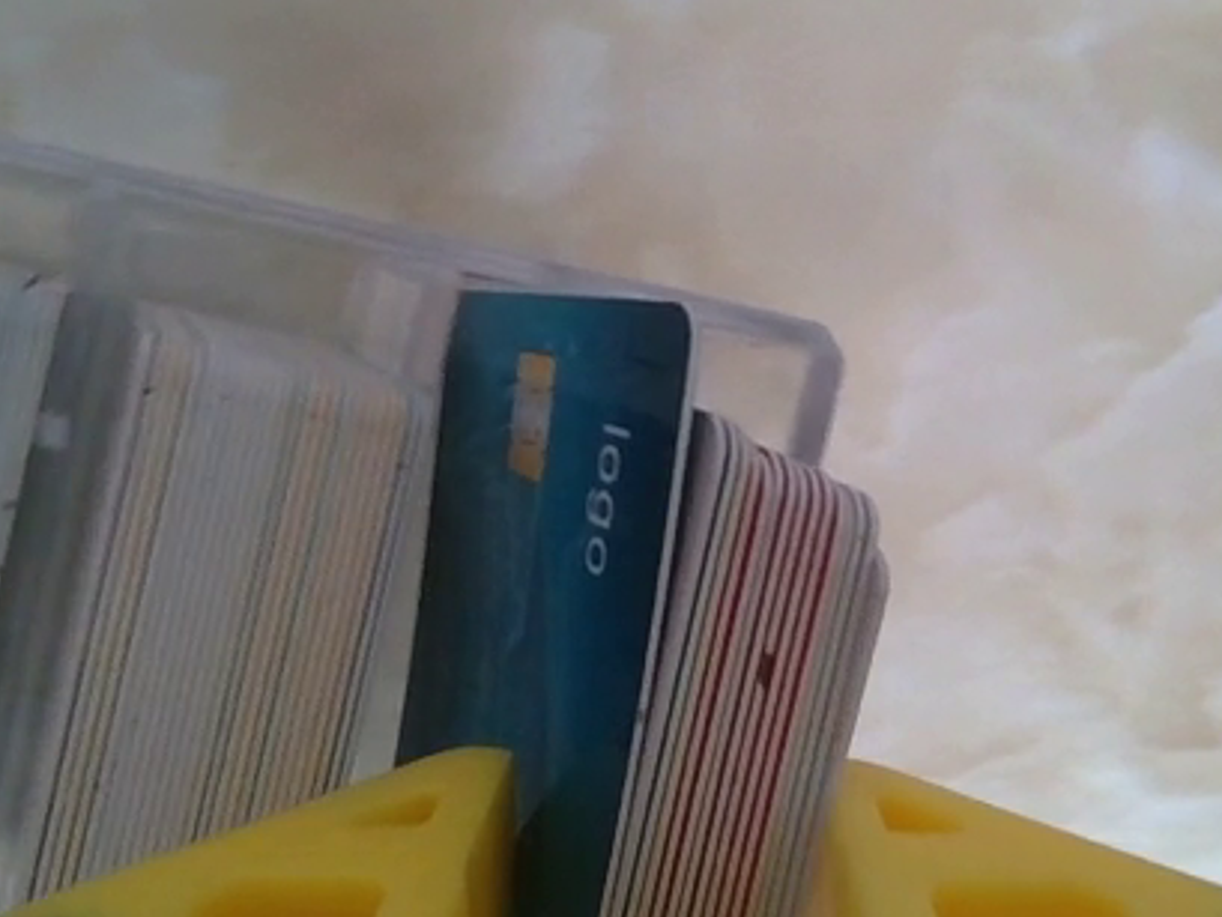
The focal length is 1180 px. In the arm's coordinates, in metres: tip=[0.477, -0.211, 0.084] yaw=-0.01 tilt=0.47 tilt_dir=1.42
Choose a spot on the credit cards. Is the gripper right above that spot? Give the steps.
Credit cards: pixel (566, 554)
Where the gripper would land: (659, 812)
Offset right in the image ~ -0.007 m
Offset up in the image ~ 0.021 m
Image right, in the arm's axes = (cos(yaw), sin(yaw)) = (cos(-0.01), sin(-0.01)) = (1.000, -0.010)
Image up, in the arm's axes = (-sin(yaw), cos(yaw)) = (0.010, 1.000)
Move = offset right * image right + offset up * image up = -0.007 * (1.000, -0.010) + 0.021 * (0.010, 1.000) = (-0.007, 0.021) m
New position = tip + move = (0.477, -0.211) + (-0.007, 0.021) = (0.470, -0.190) m
Distance to move = sqrt((-0.007)**2 + 0.021**2) = 0.022 m
Lined up (within 0.02 m)? 0.022 >= 0.02, so no
